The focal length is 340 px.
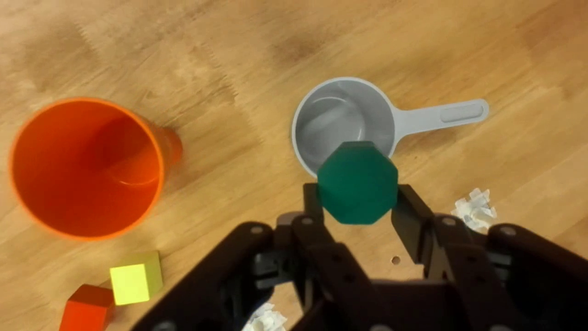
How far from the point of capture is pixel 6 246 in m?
0.29

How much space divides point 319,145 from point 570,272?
23.2 cm

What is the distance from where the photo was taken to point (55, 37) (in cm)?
27.9

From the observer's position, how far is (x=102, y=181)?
249 millimetres

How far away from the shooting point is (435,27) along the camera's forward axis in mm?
325

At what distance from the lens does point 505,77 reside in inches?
13.48

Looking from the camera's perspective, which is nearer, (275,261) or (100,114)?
(275,261)

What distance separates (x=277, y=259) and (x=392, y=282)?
4.0cm

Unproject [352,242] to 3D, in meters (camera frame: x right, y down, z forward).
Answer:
(0.058, 0.077, 0.344)

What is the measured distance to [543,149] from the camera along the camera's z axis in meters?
0.36

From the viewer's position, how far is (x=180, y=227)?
0.32m

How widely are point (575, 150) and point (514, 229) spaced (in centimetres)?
33.9

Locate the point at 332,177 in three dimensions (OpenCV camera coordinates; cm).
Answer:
(1.7, 0.5, 15.6)

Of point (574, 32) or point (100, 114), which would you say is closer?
point (100, 114)

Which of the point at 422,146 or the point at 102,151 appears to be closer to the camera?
the point at 102,151

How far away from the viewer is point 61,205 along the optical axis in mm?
198

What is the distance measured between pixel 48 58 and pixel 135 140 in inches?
3.96
